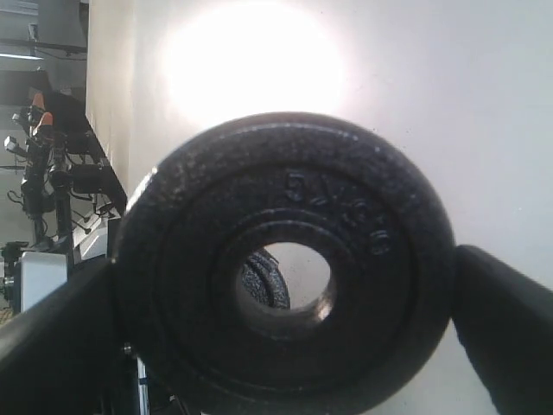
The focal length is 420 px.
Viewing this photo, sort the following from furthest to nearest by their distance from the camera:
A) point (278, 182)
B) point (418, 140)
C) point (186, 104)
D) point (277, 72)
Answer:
1. point (186, 104)
2. point (277, 72)
3. point (418, 140)
4. point (278, 182)

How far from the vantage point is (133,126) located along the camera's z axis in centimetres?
99.4

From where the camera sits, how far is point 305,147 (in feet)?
0.291

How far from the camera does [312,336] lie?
8.4 centimetres

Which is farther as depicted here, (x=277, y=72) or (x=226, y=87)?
(x=226, y=87)

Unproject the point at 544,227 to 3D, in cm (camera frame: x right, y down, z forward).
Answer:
(11.2, 1.6, 18.0)

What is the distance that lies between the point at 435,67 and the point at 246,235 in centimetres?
18.7

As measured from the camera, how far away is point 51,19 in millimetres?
2824

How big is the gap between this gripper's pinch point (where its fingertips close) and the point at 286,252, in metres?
0.236

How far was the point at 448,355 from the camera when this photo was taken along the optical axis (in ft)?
0.709

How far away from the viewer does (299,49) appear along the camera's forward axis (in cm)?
36.6

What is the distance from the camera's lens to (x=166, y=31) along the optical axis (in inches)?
30.48

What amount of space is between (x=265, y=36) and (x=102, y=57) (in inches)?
46.81

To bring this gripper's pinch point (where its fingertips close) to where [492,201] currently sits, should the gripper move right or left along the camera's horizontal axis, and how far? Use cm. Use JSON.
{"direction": "right", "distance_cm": 10.2}

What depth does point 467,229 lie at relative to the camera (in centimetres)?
21.1

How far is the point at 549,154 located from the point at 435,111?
6.6 centimetres

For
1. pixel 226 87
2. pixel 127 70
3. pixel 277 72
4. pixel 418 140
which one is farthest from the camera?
pixel 127 70

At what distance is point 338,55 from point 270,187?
9.83 inches

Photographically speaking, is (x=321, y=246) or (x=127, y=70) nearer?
(x=321, y=246)

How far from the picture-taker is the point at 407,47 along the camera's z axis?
0.255 meters

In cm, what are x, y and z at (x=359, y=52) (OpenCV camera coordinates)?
(5.8, -9.4, 29.4)

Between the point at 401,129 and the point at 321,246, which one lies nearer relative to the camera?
the point at 321,246

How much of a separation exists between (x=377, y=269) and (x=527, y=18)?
0.163m

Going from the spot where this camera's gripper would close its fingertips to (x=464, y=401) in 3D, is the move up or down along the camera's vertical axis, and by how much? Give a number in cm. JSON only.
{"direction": "down", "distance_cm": 7.0}

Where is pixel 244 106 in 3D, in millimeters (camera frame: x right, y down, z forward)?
(-33, -87, 455)

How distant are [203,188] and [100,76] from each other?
1555mm

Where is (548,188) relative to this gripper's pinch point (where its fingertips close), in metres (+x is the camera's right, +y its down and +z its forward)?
(0.114, -0.032, 0.059)
